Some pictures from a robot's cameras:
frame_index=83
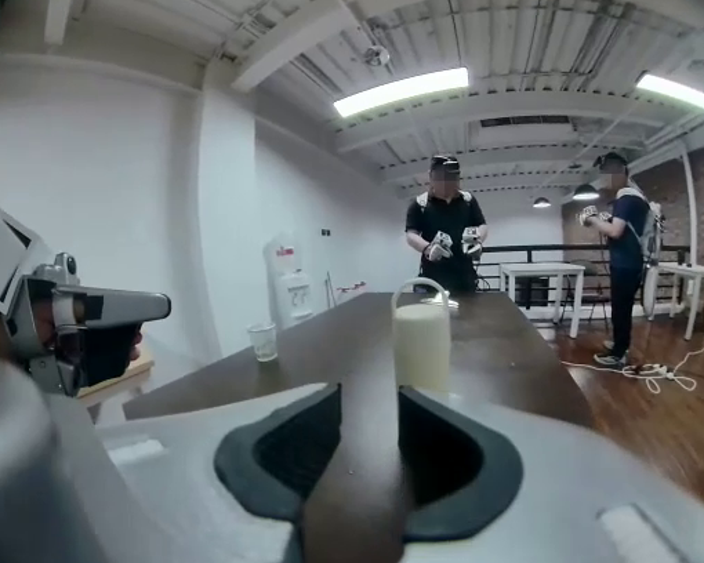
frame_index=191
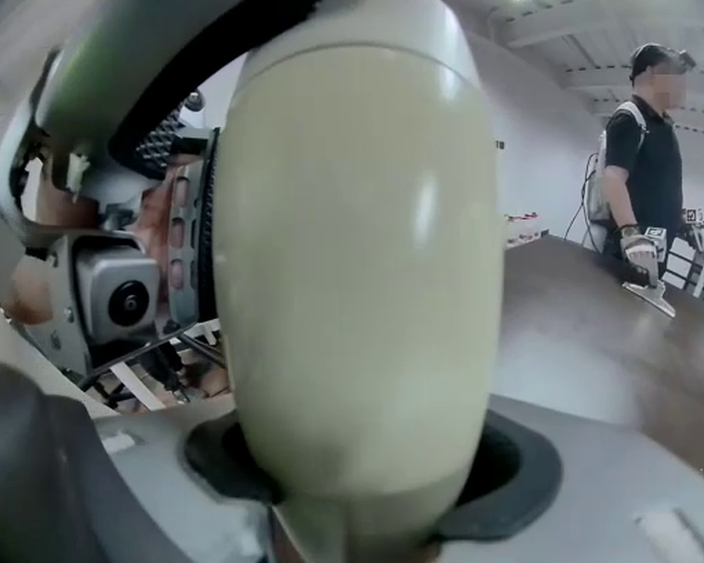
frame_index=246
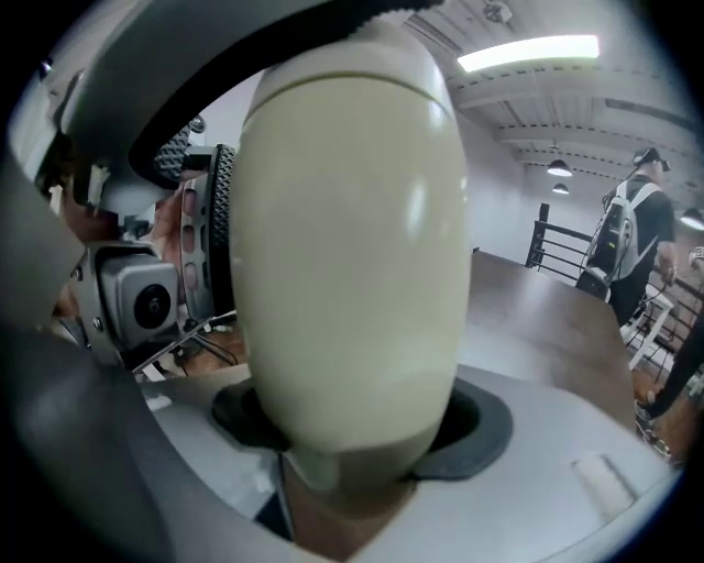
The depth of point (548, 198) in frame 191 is 2.20 m.
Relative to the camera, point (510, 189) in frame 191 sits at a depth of 1.96 m.
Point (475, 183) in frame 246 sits 2.29 m from the camera.
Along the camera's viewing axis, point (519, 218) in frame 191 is 2.08 m out.
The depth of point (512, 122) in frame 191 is 1.63 m.
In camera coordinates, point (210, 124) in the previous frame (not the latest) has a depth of 1.04 m.
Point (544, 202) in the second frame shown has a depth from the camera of 2.21 m.
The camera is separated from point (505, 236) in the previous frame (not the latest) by 2.12 m.
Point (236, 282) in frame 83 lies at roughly 1.47 m from the camera.
